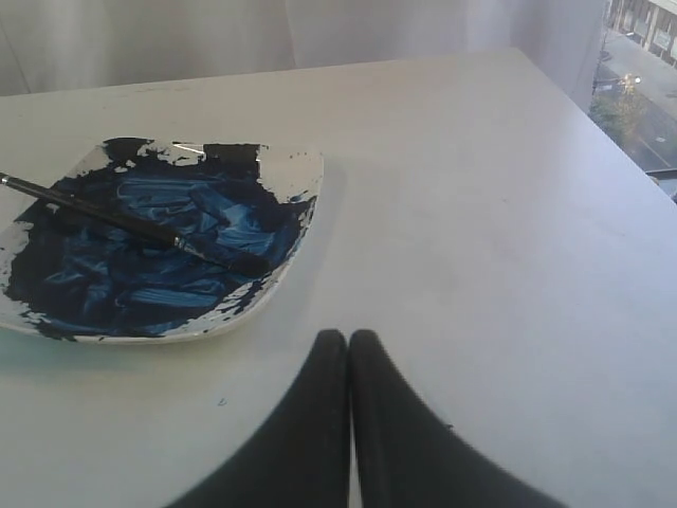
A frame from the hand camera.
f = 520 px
the point at x=531, y=301 observed depth (cm) = 33
distance camera to the point at x=83, y=302 (cm) = 36
the point at x=115, y=80 distance from lens (cm) = 78
the point at x=168, y=373 z-depth (cm) = 31
depth of the point at x=644, y=121 (cm) = 201
straight-line distance the point at x=83, y=302 to the point at x=292, y=443 (cm) = 33
